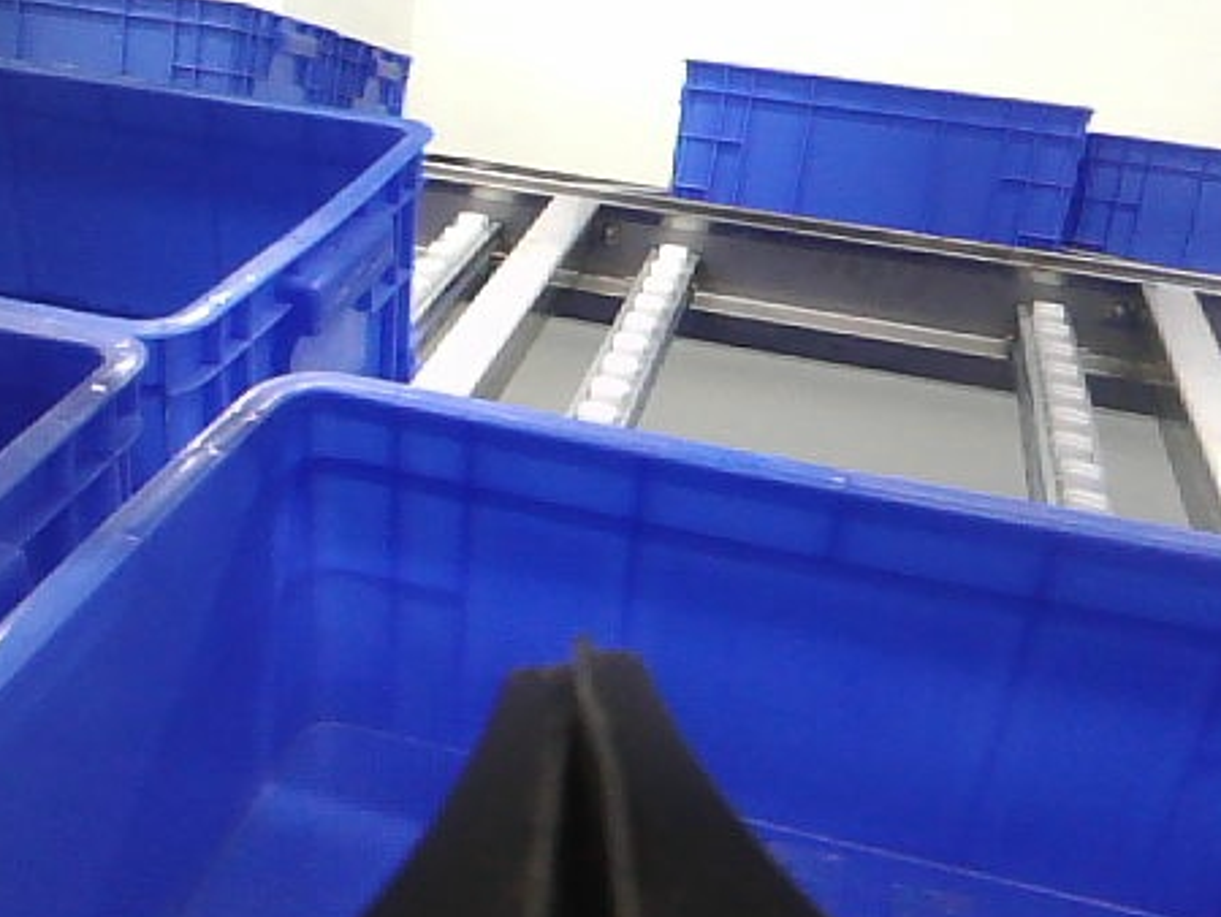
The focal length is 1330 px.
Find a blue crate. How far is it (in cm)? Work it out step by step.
Pixel: (823, 147)
Edges: (678, 130), (1074, 180)
Size in pixels = √((1074 − 678)² + (180 − 130)²) = 399 px
True size ≈ 42.1 cm
Distance from the camera = focal length × true size / size in pixels = 1330 × 42.1 / 399 = 140.3 cm
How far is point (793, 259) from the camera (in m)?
1.119
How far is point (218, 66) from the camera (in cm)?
159.7
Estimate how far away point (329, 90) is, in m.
1.838
